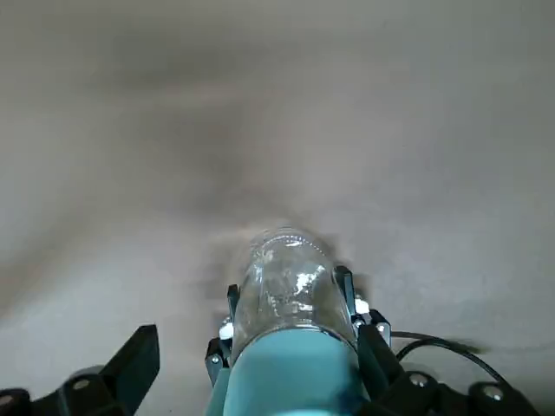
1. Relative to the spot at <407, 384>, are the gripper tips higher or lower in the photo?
higher
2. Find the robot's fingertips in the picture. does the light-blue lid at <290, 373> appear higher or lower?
lower
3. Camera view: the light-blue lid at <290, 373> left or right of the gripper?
right
